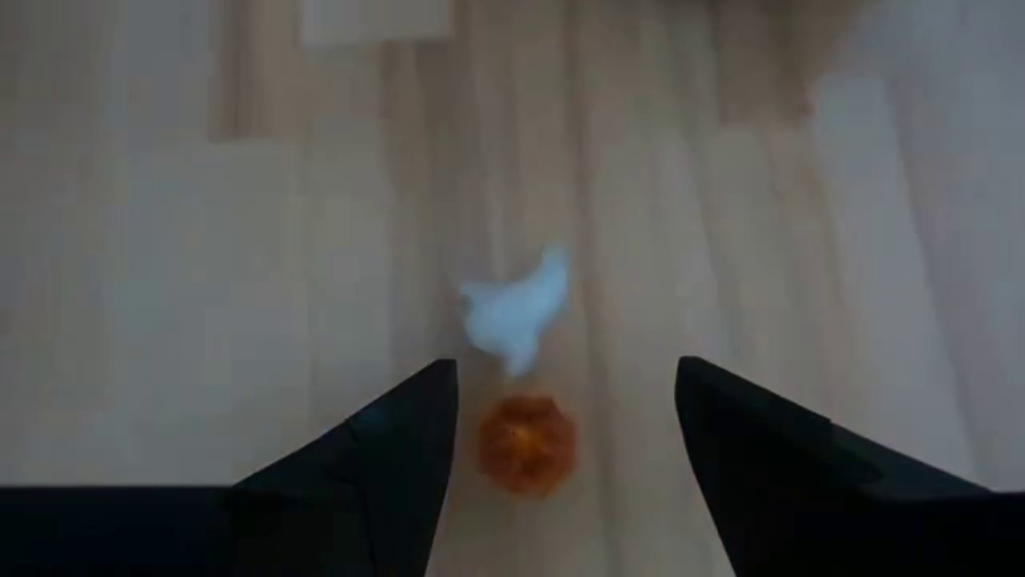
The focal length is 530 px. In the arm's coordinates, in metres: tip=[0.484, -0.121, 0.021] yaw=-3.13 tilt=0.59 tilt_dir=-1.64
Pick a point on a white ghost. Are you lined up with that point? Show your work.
White ghost: at (514, 310)
Spot straight below the gripper: (551, 384)
Gap right in the picture ≈ -0.009 m
Gap up in the picture ≈ 0.017 m
Picture right, in the arm's axes = (cos(yaw), sin(yaw)) = (cos(-3.13), sin(-3.13)) = (-1.000, -0.012)
Picture up, in the arm's axes = (-sin(yaw), cos(yaw)) = (0.012, -1.000)
Move = gap right × picture right + gap up × picture up = -0.009 × (-1.000, -0.012) + 0.017 × (0.012, -1.000) = (0.009, -0.017) m
Target = tip + move = (0.484, -0.121) + (0.009, -0.017) = (0.493, -0.138) m
Length of the move = √(0.009² + (-0.017)²) = 0.019 m
Lined up (within 0.02 m)? 0.019 < 0.02, so yes
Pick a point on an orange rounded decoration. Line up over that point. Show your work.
Orange rounded decoration: at (529, 433)
Spot straight below the gripper: (551, 384)
Gap right in the picture ≈ -0.006 m
Gap up in the picture ≈ -0.012 m
Picture right, in the arm's axes = (cos(yaw), sin(yaw)) = (cos(-3.13), sin(-3.13)) = (-1.000, -0.012)
Picture up, in the arm's axes = (-sin(yaw), cos(yaw)) = (0.012, -1.000)
Move = gap right × picture right + gap up × picture up = -0.006 × (-1.000, -0.012) + (-0.012) × (0.012, -1.000) = (0.006, 0.012) m
Target = tip + move = (0.484, -0.121) + (0.006, 0.012) = (0.490, -0.109) m
Length of the move = √(0.006² + 0.012²) = 0.013 m
Lined up already (within 0.02 m)? 0.013 < 0.02, so yes
